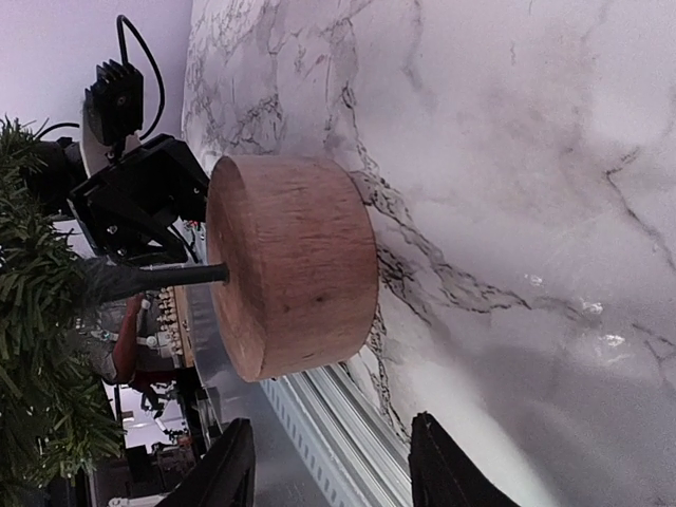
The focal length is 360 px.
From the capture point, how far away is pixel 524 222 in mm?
87

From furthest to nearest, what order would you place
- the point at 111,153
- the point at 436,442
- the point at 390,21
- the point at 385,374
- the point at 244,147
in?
the point at 244,147
the point at 111,153
the point at 385,374
the point at 390,21
the point at 436,442

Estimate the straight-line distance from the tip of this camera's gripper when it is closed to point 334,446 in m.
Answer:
0.128

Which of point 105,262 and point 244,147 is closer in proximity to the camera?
point 105,262

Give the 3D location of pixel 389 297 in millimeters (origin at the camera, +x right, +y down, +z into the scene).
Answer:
(24, 18, 142)

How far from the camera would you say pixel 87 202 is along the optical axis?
0.210 meters

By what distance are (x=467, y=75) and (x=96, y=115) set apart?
0.211 meters

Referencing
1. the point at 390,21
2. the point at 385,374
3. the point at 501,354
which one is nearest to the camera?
the point at 501,354

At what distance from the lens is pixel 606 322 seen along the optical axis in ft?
0.220

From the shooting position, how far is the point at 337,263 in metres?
0.138

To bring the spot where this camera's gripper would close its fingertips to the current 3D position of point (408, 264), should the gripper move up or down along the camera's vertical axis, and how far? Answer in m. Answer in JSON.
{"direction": "up", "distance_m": 0.047}

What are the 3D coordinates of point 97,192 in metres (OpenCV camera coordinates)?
(-0.157, -0.039, 0.211)

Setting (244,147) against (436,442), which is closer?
(436,442)

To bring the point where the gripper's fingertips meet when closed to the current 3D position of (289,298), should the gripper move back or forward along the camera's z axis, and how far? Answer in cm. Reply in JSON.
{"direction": "forward", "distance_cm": 3.6}

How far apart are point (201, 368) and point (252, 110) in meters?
0.663

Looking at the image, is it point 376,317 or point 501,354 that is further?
point 376,317

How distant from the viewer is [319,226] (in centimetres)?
13.7

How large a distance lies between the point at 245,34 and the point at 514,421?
1.076ft

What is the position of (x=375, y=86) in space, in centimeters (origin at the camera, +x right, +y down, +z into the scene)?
(1.8, -6.5, 13.4)

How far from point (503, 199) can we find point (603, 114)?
3.7 cm

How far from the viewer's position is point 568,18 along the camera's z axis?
6.3cm

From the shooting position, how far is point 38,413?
0.120 metres

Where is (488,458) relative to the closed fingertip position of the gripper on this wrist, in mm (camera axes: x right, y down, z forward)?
(52, 18, 6)

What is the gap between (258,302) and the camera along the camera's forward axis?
0.131m

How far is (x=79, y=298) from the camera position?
0.124 meters

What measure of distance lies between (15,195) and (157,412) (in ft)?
12.978

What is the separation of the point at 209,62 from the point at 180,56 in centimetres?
32.1
